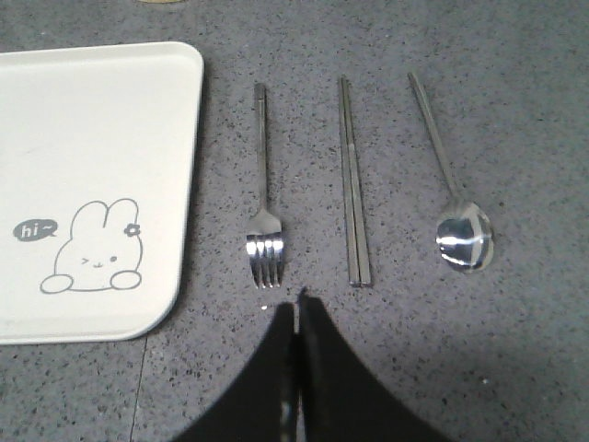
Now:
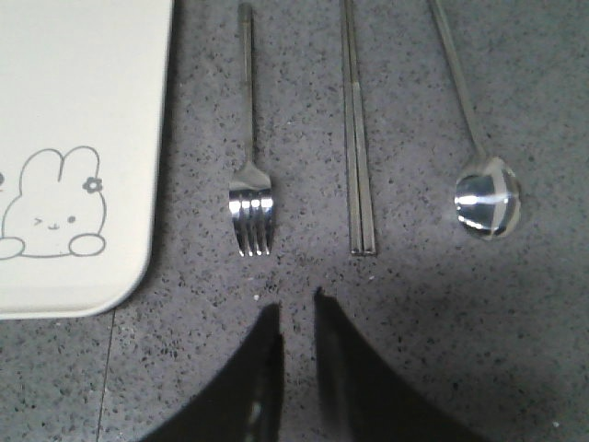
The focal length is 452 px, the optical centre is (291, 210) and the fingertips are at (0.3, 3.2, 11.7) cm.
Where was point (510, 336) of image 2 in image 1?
[491, 355]
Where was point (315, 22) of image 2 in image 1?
[317, 97]
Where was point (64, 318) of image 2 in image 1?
[105, 341]
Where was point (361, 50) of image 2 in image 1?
[355, 118]
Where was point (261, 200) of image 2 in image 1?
[273, 241]
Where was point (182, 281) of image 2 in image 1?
[205, 310]
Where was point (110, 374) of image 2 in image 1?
[142, 392]
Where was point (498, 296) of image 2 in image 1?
[478, 320]
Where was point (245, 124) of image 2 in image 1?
[259, 179]
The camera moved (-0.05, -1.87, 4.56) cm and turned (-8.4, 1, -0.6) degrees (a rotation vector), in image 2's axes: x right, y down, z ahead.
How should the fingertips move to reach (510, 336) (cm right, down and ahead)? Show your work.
In image 1: (491, 355)
Lens distortion: small
Without the rotation = (491, 355) rotated by (8.4, -1, 0.6) degrees = (474, 286)
Shift in y = 286 - 336 = -50 px
Pixels from centre = 286 - 210 = 76 px
Depth = (focal length · move down - pixels from centre · move ahead) / shift = (452 · (-1.87) - 76 · 4.56) / (-50) = (-845.24 - 346.56) / (-50) = -1191.8 / (-50) = 23.8 cm
Right of the camera = (x - centre x) · depth / focal length = (510 - 291) · 23.8 / 452 = 11.5 cm
Down from the camera = (y - centre y) · depth / focal length = (336 - 210) · 23.8 / 452 = 6.6 cm
Offset = (right, down, depth) - fingertips = (11.5, 6.6, 23.8) - (0.3, 3.2, 11.7) = (11.2, 3.4, 12.1) cm
Between the fingers? no
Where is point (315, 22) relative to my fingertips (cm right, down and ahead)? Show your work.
In image 1: (317, 97)
Lens distortion: small
Without the rotation = (317, 97) rotated by (8.4, -1, 0.6) degrees = (312, 24)
Shift in x = 312 - 315 = -3 px, too small to triangulate
Depth ≈ 31.2 cm
Right of the camera ≈ 1.6 cm
Down from the camera ≈ -12.8 cm
Offset = (right, down, depth) - fingertips = (1.6, -12.8, 31.2) - (0.3, 3.2, 11.7) = (1.3, -16.0, 19.5) cm
Between the fingers? no
